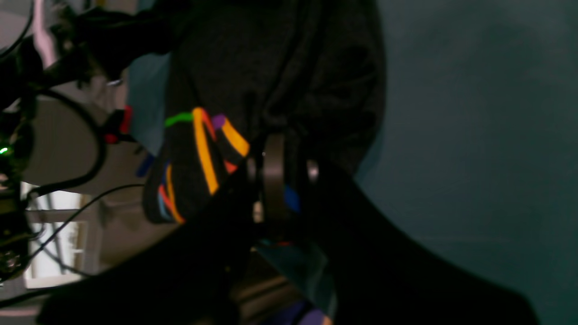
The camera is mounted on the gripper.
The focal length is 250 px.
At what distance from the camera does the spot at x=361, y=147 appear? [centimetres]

Approximately 14.4 cm.

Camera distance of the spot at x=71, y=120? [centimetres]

Roughly 108.3 cm from the viewpoint.

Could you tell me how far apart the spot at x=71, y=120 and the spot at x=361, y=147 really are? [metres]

That's roughly 1.387 m.

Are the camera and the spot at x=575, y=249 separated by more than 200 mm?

no

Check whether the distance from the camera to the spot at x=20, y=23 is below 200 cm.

yes

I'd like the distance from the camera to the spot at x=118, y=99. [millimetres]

Roughly 613 mm from the viewpoint.

